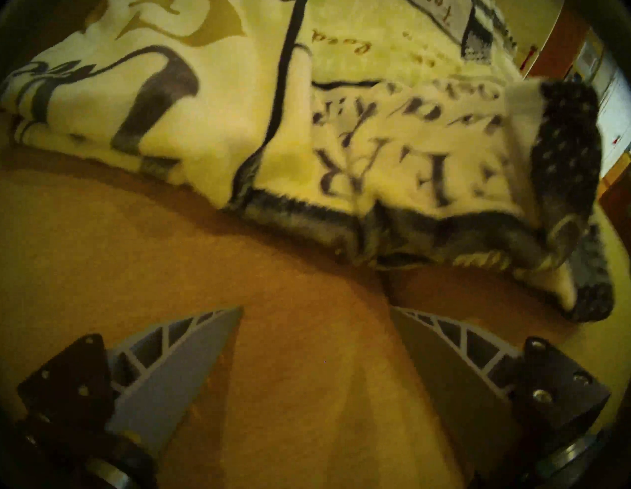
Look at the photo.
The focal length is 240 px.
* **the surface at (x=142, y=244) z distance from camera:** 116 millimetres
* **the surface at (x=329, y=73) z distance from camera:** 230 millimetres
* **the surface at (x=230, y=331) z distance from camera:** 105 millimetres
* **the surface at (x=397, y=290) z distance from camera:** 183 millimetres
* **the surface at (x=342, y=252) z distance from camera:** 149 millimetres
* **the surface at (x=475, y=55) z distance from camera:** 366 millimetres
